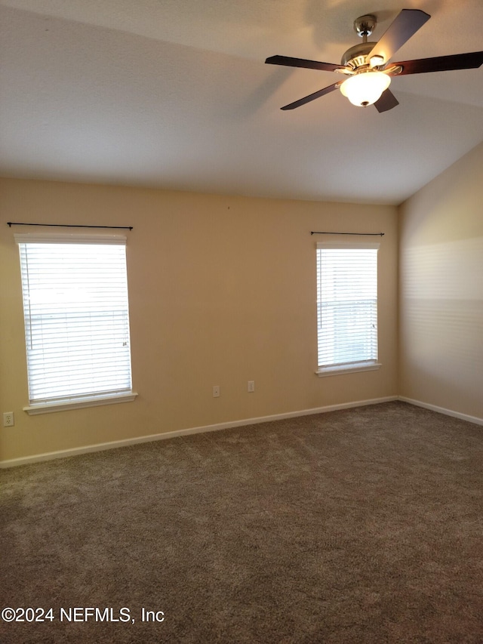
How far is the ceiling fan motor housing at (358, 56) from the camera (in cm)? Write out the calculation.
Opposite edges: (341, 64), (375, 42)
Actual span: about 18.9 cm
Span in pixels = sqrt((375 - 341)^2 + (64 - 42)^2) = 40 px
Focal length: about 400 px
Distance = focal length * actual span / span in pixels = 400 * 18.9 / 40 = 189.0 cm
